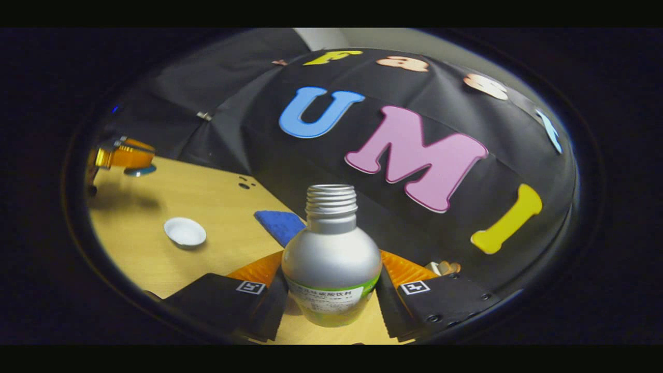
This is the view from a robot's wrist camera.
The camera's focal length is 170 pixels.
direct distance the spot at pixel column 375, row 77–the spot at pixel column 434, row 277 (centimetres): 65.7
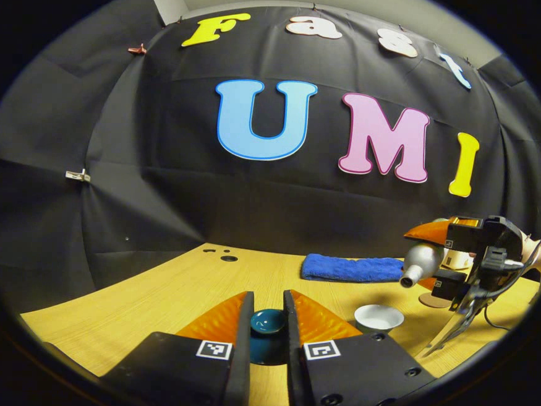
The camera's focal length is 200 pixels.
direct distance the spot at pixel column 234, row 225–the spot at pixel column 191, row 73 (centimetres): 67.6
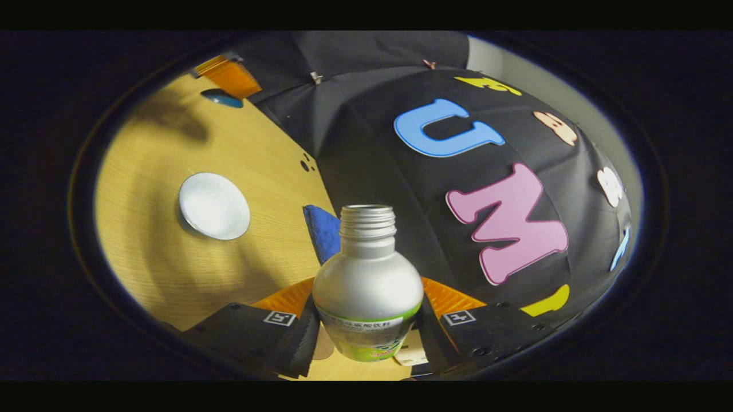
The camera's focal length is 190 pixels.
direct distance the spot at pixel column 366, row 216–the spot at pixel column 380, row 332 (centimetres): 7.2
